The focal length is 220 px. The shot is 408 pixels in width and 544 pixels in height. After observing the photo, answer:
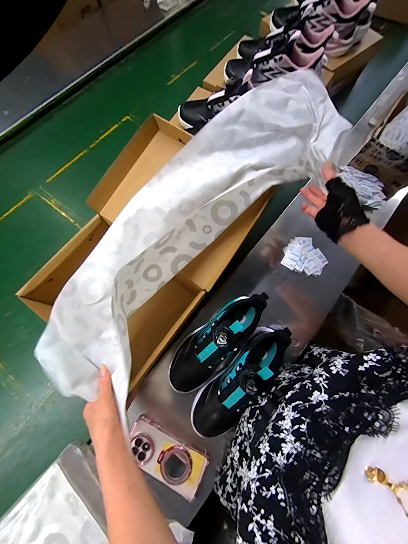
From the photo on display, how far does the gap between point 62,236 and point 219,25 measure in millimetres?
1050

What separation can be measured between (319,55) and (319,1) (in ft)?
0.754

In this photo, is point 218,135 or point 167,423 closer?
point 218,135

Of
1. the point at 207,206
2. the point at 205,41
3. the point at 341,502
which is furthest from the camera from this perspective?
the point at 205,41

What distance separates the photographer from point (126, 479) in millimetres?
286

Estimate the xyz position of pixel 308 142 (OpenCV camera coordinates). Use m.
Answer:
(0.212, -0.263, 0.439)

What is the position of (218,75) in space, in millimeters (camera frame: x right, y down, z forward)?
(40, -535, 587)

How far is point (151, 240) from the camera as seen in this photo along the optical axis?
0.426 metres

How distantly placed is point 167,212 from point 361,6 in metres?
0.761

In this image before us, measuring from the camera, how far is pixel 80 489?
359mm

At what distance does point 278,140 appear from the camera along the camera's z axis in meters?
0.430

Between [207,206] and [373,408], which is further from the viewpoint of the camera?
[207,206]

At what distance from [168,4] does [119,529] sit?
1444 millimetres

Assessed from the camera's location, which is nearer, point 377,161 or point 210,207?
point 210,207

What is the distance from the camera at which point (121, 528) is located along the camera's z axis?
0.252 meters

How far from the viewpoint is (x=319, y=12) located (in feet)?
1.874

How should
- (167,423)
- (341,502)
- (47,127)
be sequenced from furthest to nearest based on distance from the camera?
(47,127), (167,423), (341,502)

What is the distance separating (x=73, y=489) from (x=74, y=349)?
22.3 cm

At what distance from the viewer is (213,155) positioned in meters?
0.421

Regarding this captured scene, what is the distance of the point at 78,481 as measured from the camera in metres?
0.366

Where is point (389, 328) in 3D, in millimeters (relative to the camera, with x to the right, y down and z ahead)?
(545, 165, 634)

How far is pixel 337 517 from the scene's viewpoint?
142 mm

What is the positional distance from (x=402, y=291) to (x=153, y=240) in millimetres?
435
